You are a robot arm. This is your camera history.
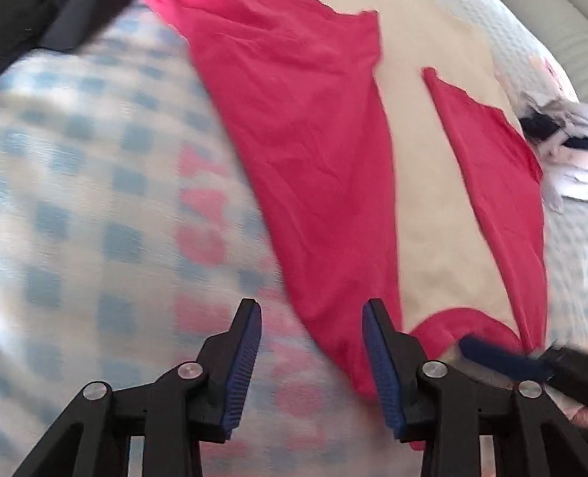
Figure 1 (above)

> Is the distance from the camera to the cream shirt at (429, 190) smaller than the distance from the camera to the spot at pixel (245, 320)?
no
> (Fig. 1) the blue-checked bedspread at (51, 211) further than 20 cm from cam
no
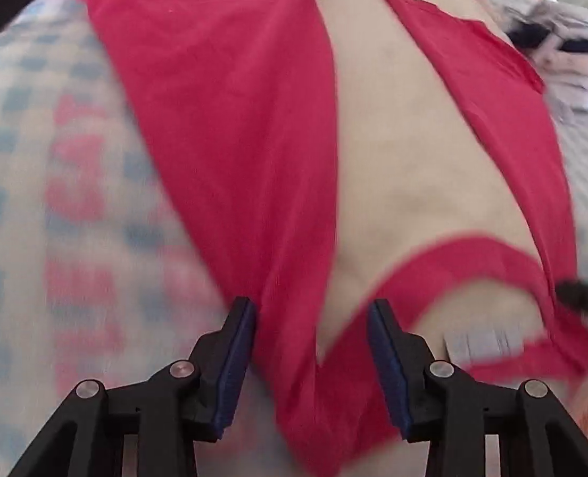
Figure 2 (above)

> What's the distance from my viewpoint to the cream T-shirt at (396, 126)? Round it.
17 cm
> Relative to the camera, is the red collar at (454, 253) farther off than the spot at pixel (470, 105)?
no
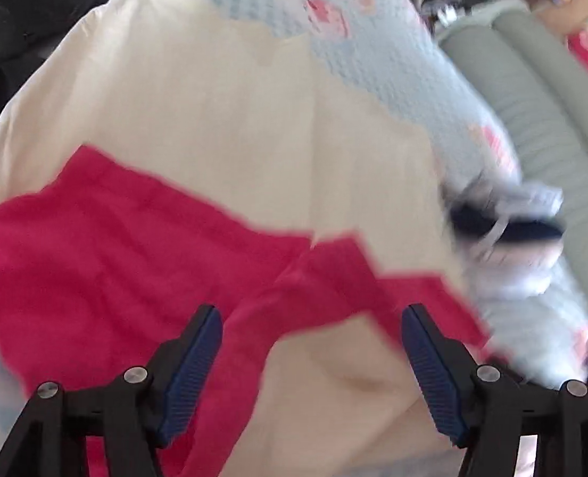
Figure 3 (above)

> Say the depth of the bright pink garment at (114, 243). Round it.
16 cm
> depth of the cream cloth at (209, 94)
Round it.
27 cm
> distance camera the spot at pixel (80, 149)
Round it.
17 cm
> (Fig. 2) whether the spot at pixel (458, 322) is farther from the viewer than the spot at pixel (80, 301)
yes
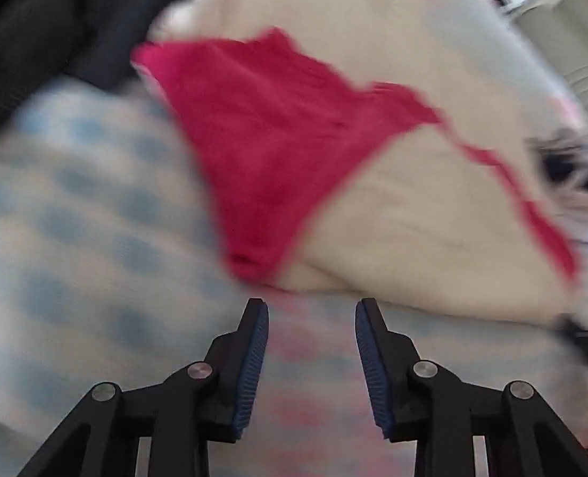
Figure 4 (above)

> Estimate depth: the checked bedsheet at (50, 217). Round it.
10 cm
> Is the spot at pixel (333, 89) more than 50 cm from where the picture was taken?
no
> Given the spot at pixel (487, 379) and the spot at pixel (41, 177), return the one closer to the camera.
the spot at pixel (41, 177)
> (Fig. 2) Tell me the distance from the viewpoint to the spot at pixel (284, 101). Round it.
14 cm
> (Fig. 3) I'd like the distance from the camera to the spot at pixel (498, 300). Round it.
43 cm
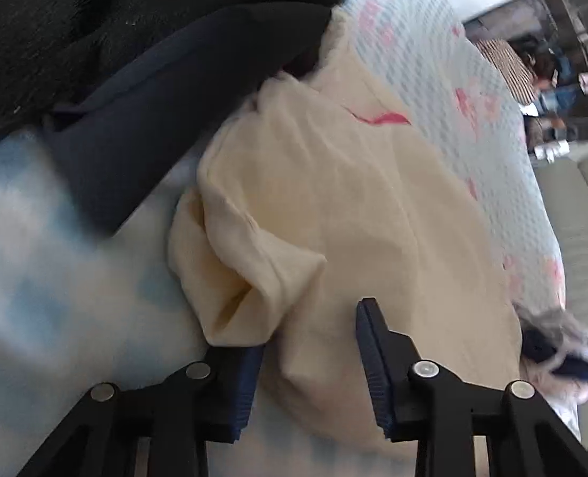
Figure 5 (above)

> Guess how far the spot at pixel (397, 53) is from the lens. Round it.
33 cm
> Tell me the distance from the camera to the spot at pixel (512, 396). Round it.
6 cm
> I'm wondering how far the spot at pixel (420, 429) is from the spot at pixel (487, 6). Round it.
202 cm
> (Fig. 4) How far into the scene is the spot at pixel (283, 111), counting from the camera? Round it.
18 cm
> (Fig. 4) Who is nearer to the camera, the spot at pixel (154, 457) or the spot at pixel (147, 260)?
the spot at pixel (154, 457)
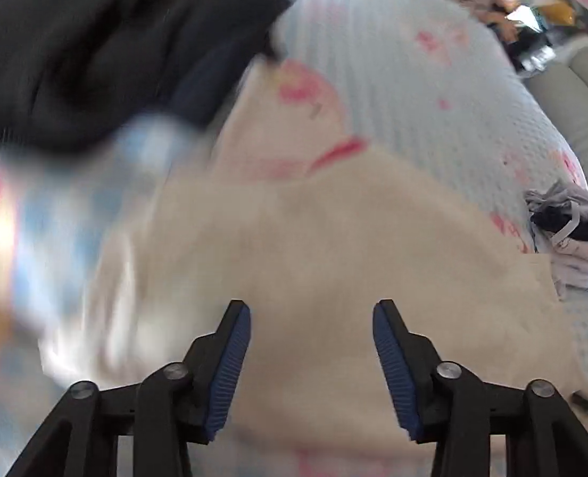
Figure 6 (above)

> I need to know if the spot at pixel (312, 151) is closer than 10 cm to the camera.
no
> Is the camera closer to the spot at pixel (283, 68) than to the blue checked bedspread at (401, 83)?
yes
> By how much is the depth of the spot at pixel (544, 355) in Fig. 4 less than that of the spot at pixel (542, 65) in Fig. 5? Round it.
103 cm
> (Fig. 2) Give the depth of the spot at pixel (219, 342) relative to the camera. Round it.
9 cm
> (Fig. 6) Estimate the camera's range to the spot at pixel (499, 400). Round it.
6 cm
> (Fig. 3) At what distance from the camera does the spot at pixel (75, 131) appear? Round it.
17 cm
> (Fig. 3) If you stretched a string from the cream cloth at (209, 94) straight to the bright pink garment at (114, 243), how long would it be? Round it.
17 cm
